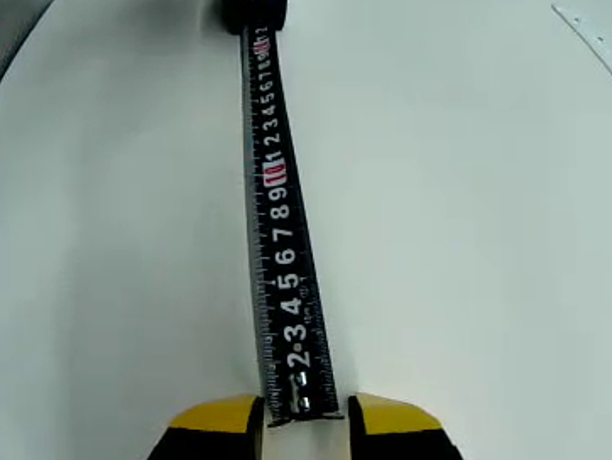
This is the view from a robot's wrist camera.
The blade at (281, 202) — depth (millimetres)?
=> 149 mm
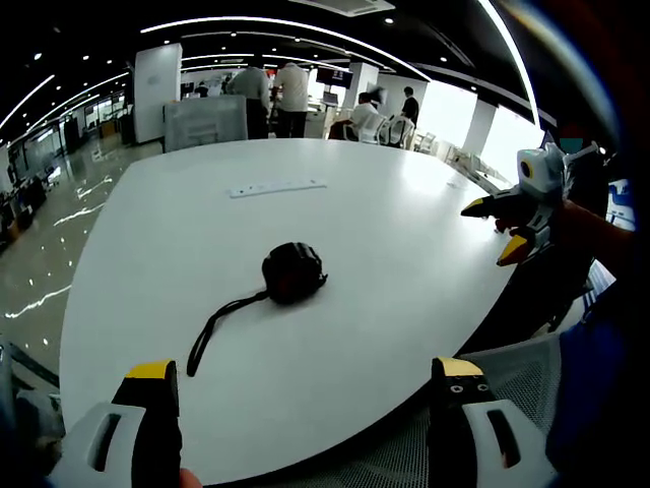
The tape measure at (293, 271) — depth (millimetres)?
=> 299 mm
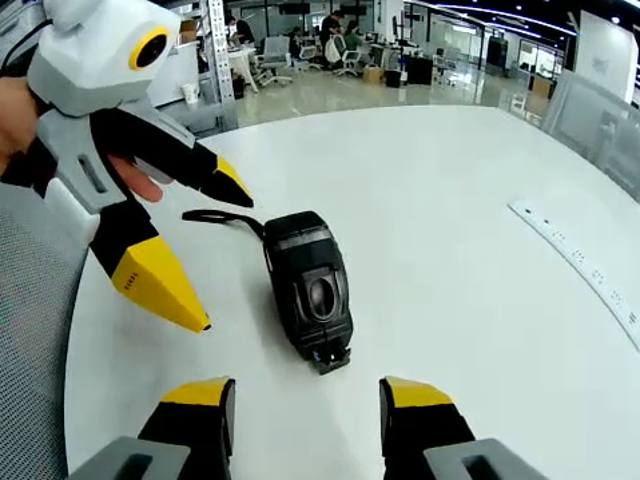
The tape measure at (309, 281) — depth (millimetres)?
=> 173 mm
